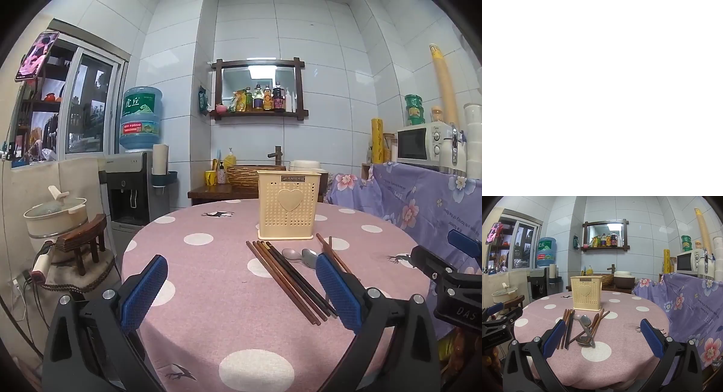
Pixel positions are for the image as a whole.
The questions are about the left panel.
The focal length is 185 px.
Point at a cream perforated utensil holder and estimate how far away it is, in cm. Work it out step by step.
Position in the image: (288, 205)
Endpoints: (259, 205), (316, 205)
Size in pixels = 316 - 259 = 57 px
True size ~ 12.9 cm
Depth = focal length * true size / size in pixels = 185 * 12.9 / 57 = 41.9 cm
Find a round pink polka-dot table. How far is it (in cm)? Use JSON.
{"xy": [211, 317], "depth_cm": 19.1}
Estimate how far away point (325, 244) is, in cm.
36.0
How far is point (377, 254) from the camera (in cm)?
30.4
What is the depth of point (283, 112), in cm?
122.9
